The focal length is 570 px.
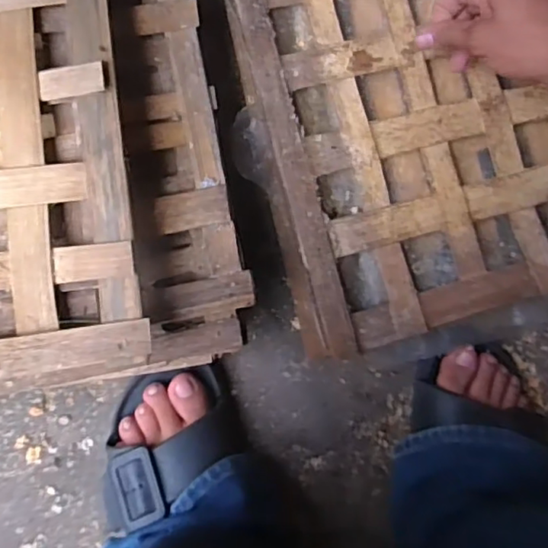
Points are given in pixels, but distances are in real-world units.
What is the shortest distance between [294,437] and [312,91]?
0.316 m

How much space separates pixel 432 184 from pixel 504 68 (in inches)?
5.22

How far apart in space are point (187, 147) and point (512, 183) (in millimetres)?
286

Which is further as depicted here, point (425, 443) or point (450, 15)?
point (425, 443)

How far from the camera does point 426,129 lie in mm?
480

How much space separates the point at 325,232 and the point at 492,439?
0.722ft

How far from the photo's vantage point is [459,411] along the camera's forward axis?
0.532m

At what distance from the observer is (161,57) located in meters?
0.446

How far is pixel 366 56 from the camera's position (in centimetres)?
46.4

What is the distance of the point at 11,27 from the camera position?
0.390 m

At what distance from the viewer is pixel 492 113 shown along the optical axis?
1.584 ft

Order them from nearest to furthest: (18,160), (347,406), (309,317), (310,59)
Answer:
(18,160), (310,59), (309,317), (347,406)

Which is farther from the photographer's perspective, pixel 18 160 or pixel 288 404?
pixel 288 404

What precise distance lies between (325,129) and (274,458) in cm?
29.9

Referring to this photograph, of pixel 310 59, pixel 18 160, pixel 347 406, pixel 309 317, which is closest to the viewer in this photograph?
pixel 18 160

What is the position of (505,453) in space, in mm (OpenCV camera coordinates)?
(190, 140, 504)

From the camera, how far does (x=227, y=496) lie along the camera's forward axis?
19.16 inches

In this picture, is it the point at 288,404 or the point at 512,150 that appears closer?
the point at 512,150

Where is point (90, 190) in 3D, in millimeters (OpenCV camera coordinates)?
(-134, -63, 409)

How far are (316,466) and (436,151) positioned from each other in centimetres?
31.0

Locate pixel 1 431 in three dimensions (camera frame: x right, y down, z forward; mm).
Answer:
(-243, 132, 549)

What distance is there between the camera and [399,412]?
1.870 feet

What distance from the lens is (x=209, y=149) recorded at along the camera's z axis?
1.462ft
